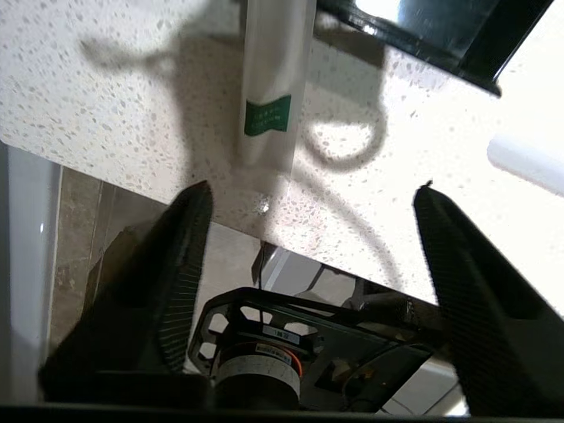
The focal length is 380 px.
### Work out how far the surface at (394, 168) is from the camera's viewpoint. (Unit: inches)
About 10.2 inches

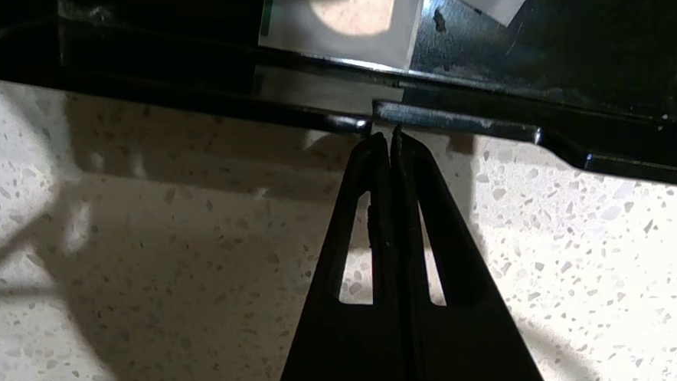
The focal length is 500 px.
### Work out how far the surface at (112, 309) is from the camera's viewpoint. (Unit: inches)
About 6.9 inches

